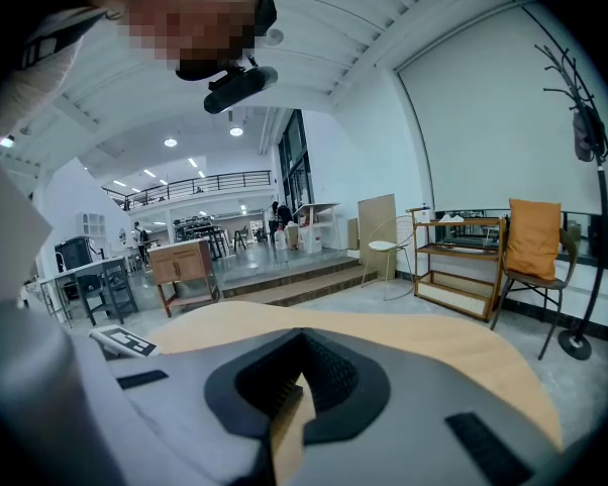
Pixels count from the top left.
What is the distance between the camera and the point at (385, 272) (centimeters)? Estimated at 173.3 centimeters.
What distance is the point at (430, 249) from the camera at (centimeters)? Looks like 110.0 centimeters.
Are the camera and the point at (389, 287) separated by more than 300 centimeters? no
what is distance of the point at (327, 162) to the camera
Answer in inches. The camera is 108.0 inches from the point at (327, 162).
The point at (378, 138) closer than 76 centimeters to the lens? no
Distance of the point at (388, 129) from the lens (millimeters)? Roughly 1430 millimeters from the viewpoint.
